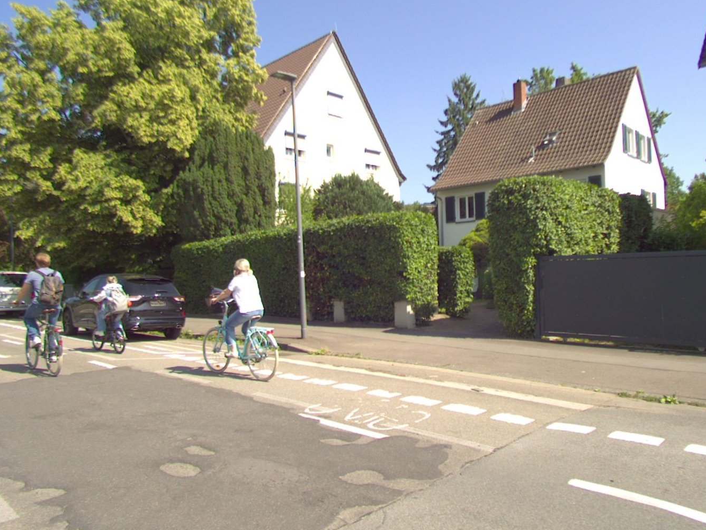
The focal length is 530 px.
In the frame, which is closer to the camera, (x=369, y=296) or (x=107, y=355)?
(x=107, y=355)

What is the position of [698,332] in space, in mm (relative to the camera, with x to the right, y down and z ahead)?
(5681, 1068, 8383)

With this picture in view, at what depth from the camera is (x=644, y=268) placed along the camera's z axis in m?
9.05

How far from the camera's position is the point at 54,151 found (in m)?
20.9

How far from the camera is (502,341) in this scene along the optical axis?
10.1 m

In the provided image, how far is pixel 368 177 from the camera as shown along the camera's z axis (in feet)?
92.6

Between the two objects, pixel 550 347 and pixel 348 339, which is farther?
pixel 348 339

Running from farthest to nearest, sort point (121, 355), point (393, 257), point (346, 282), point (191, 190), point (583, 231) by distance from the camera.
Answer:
point (191, 190) > point (346, 282) > point (393, 257) > point (583, 231) > point (121, 355)

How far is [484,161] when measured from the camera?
1079 inches

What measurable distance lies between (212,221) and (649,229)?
47.5ft

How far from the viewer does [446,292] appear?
1500cm

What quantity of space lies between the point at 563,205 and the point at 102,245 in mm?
24484

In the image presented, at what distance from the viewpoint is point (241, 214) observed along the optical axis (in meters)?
20.0

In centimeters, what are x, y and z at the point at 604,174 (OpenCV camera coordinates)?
(1088, -382, 2227)

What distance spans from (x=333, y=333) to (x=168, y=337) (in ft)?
15.3

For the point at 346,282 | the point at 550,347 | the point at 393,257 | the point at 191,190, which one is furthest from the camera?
the point at 191,190

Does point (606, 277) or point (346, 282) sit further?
point (346, 282)

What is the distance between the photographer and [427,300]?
519 inches

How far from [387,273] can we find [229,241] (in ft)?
23.5

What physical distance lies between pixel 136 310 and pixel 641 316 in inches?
378

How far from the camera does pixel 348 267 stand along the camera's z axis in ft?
46.4

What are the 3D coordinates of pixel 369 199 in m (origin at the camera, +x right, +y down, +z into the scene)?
(0.82, -3.05, 25.21)

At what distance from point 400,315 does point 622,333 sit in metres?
5.18
